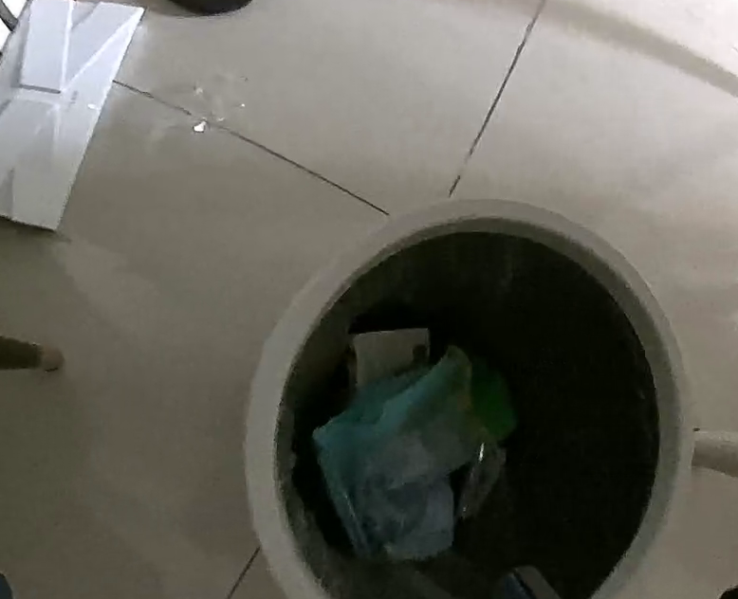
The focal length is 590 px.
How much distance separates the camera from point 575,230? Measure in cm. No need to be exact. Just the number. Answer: 29
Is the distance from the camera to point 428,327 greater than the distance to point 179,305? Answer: No.
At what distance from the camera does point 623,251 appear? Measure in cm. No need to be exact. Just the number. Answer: 61
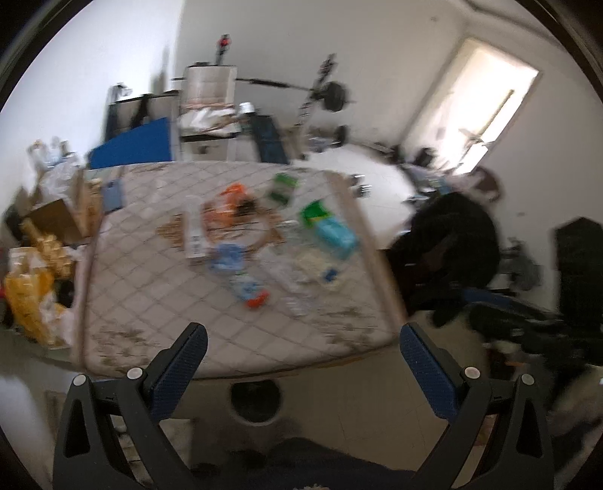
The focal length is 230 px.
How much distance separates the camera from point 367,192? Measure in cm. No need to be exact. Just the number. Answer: 213
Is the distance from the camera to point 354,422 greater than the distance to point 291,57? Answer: No.
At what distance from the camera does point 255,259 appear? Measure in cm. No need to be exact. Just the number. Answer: 59
